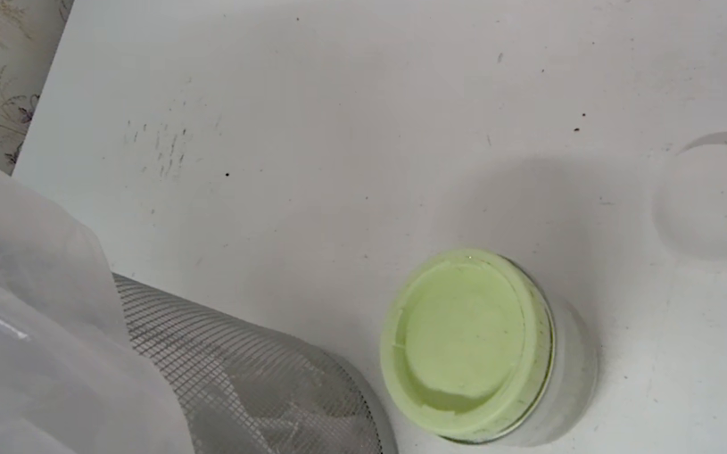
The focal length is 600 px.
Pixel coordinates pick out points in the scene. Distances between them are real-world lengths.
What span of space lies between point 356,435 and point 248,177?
258mm

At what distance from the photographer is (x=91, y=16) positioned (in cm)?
79.0

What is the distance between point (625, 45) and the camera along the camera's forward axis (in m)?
0.38

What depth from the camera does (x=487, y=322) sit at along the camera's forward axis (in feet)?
0.89

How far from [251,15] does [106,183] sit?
223mm

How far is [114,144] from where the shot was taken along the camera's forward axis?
0.67 metres

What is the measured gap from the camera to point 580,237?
14.21 inches

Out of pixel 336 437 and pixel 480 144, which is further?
pixel 480 144

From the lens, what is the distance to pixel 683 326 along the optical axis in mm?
314

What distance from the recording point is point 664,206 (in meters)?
0.33

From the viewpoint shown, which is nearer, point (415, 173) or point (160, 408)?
point (160, 408)

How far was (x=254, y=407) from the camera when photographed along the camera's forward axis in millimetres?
314

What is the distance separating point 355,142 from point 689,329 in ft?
0.92

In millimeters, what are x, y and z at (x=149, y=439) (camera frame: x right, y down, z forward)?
(-64, 61, 199)

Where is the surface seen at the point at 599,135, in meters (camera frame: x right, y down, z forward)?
(0.155, -0.056, 0.372)

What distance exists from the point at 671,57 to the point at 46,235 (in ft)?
1.15

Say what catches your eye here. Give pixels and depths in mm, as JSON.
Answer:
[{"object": "white lid", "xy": [714, 201], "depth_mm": 318}, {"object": "green-lidded jar", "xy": [467, 342], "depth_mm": 275}]

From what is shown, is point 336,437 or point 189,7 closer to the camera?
point 336,437
